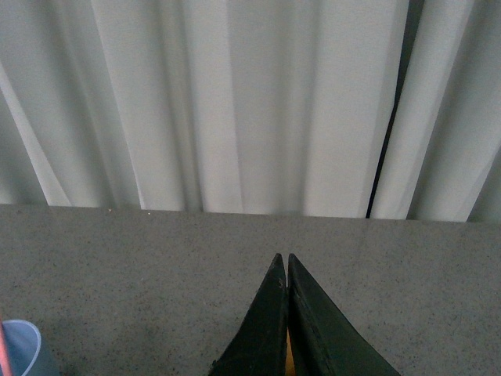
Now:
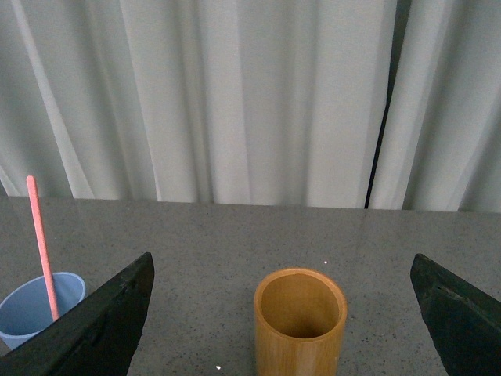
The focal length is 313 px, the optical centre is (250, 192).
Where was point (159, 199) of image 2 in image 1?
[142, 207]
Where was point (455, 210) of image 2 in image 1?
[464, 221]
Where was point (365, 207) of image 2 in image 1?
[366, 217]
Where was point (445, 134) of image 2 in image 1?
[458, 139]
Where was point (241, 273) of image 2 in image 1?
[231, 299]
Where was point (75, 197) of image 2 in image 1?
[50, 204]
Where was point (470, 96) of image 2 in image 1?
[489, 99]
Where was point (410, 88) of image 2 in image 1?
[422, 89]
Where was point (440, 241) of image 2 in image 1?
[449, 258]
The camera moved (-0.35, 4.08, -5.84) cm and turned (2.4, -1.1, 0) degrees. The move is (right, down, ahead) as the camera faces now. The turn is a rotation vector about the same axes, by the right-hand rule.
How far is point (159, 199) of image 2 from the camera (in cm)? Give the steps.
Match in image 1: (142, 207)
Lens distortion: small
Corrected for the turn = (142, 207) rotated by (-2.4, 1.1, 0) degrees = (148, 220)
Parallax in y = 220 - 199 = 21 px
Pixels from centre = 220 - 192 = 28 px
Depth = (focal length * move down - pixels from centre * move ahead) / parallax = (313 * 4.08 - 28 * (-5.84)) / 21 = (1277.04 - (-163.52)) / 21 = 1440.56 / 21 = 68.6 cm
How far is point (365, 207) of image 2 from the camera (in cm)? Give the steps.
Match in image 1: (366, 217)
Lens distortion: small
Corrected for the turn = (366, 217) rotated by (-2.4, 1.1, 0) degrees = (373, 230)
Parallax in y = 230 - 207 = 23 px
Pixels from centre = 230 - 192 = 38 px
Depth = (focal length * move down - pixels from centre * move ahead) / parallax = (313 * 4.08 - 38 * (-5.84)) / 23 = (1277.04 - (-221.92)) / 23 = 1498.96 / 23 = 65.2 cm
